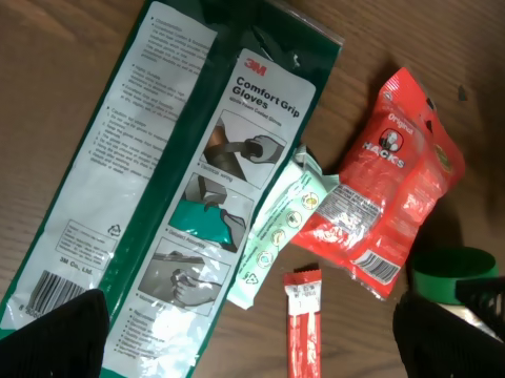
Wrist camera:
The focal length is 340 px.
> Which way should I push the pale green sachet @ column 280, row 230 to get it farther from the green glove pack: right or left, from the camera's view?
Right.
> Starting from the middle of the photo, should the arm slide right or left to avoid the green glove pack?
Right.
